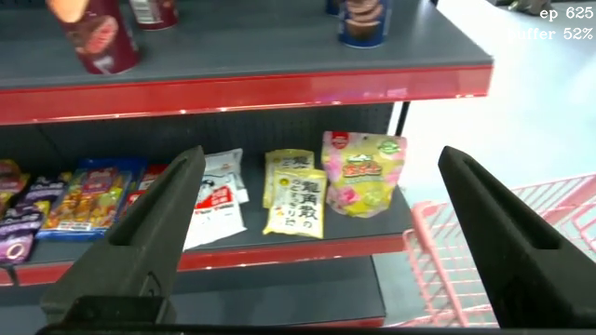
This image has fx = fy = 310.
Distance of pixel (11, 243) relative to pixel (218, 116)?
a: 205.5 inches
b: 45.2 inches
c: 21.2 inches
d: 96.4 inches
c
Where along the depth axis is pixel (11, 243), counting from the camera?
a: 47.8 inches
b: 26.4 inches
b
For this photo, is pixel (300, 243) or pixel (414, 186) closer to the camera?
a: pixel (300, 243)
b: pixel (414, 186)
a
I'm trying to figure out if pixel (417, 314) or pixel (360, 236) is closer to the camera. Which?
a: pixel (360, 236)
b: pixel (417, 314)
a
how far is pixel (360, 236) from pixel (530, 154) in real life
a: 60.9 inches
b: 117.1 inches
a
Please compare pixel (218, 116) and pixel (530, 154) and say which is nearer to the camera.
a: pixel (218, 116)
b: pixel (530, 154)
a
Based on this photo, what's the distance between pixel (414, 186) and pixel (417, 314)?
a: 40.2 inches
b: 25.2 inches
b
